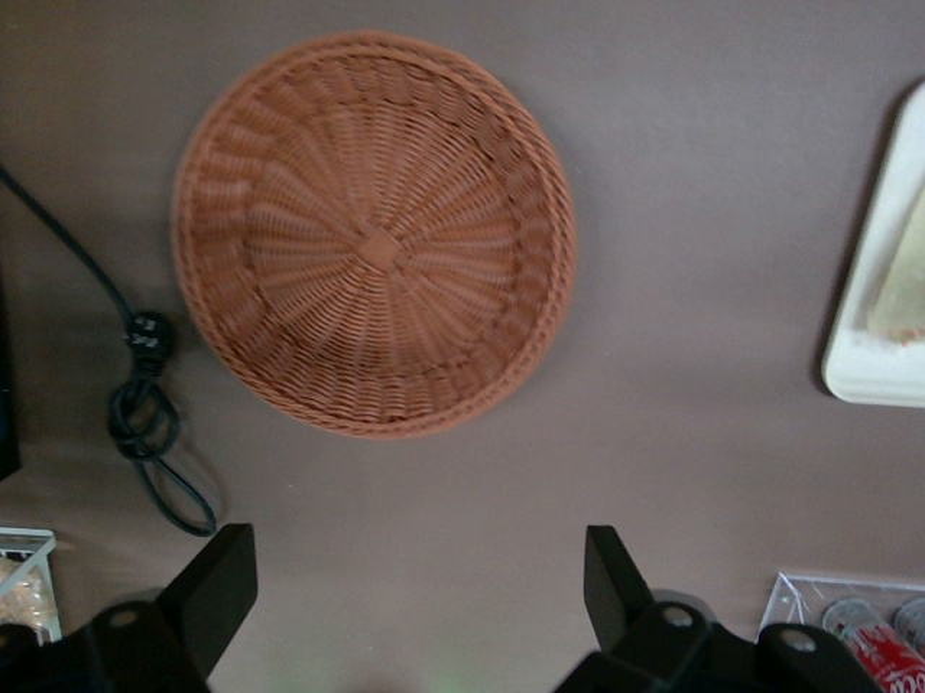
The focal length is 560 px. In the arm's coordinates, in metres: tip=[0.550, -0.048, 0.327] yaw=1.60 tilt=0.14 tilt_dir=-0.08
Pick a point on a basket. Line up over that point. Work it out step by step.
Basket: at (375, 233)
Spot straight below the gripper: (454, 303)
Gap right in the picture ≈ -0.062 m
Gap up in the picture ≈ 0.058 m
Picture right, in the arm's axes = (cos(yaw), sin(yaw)) = (cos(1.60), sin(1.60)) = (-0.029, 1.000)
Picture up, in the arm's axes = (-sin(yaw), cos(yaw)) = (-1.000, -0.029)
Move = gap right × picture right + gap up × picture up = -0.062 × (-0.029, 1.000) + 0.058 × (-1.000, -0.029) = (-0.056, -0.064) m
New position = tip + move = (0.550, -0.048) + (-0.056, -0.064) = (0.494, -0.112) m
Distance to move = √((-0.056)² + (-0.064)²) = 0.085 m
Lined up to begin with (within 0.02 m)? 0.085 ≥ 0.02, so no
